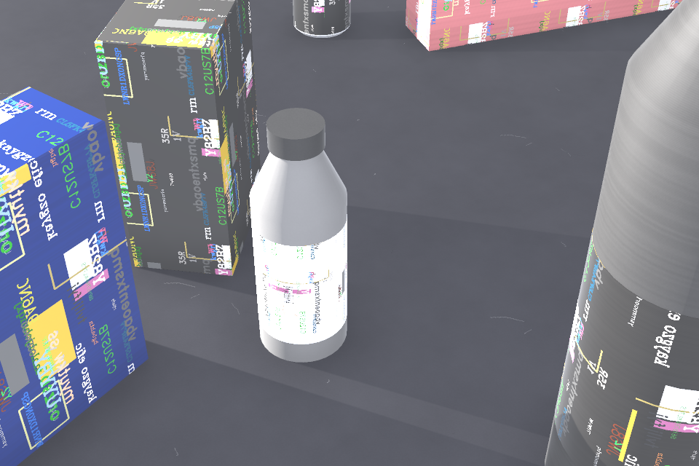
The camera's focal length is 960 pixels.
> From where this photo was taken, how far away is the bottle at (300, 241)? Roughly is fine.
0.50 metres.
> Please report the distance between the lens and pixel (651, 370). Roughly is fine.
0.39 metres.
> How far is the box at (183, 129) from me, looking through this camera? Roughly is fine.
0.55 metres.
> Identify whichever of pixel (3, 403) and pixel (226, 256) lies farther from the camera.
Pixel (226, 256).
